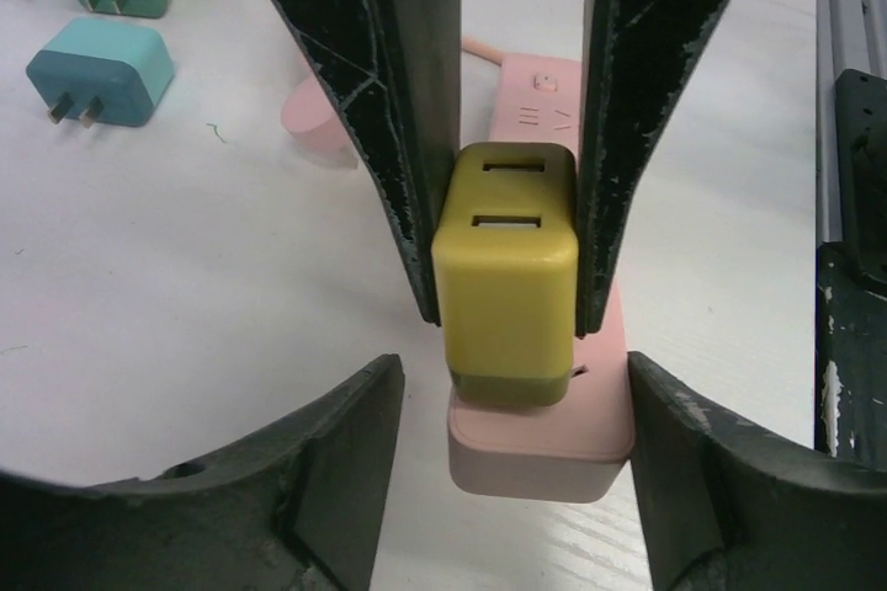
In a swap of the teal plug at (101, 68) and the pink power strip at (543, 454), is the teal plug's trip across the image toward the left or right?
right
Measuring how far the teal plug is from the pink power strip, with the tape's end hooked on the teal plug, which way does the tape run across the photo: right or left?
right
Sorting objects by depth in ascending order, with depth measured from the camera, which comes last, the pink power strip or the teal plug?
the teal plug
